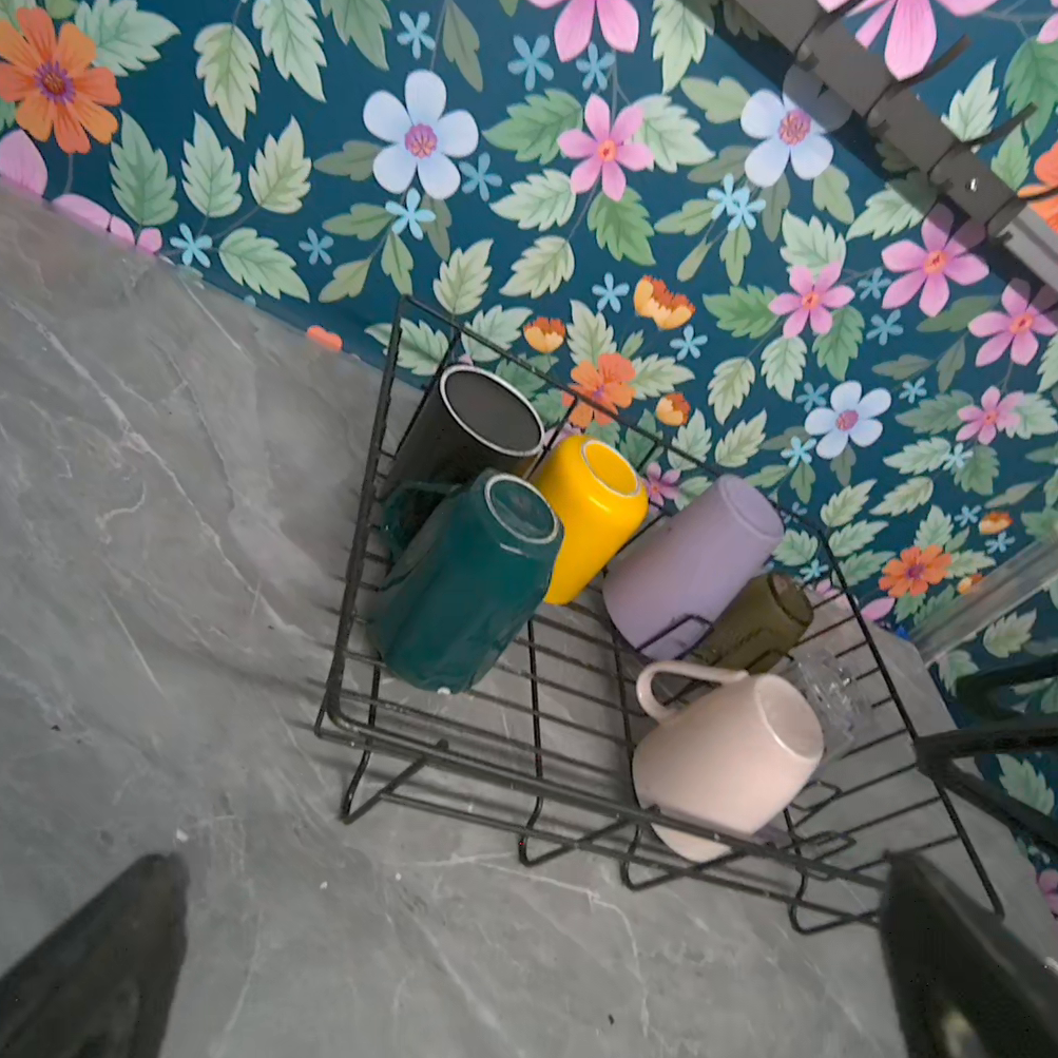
If objects were handed over in order from the top of the image to the bottom, which of the white mug at pixel x=728, y=758 or the yellow mug at pixel x=588, y=477 would be handed over first?
Answer:
the yellow mug
Scanning the photo from top to bottom, do you reach the yellow mug at pixel x=588, y=477 after the white mug at pixel x=728, y=758?
Answer:
no
Pulling the white mug at pixel x=728, y=758 to centre it in the picture: is the leading edge its right or left side?
Answer:
left
Which side of the frame should the arm head for if it wants to touch the white mug at pixel x=728, y=758: right or left?
Answer:
right
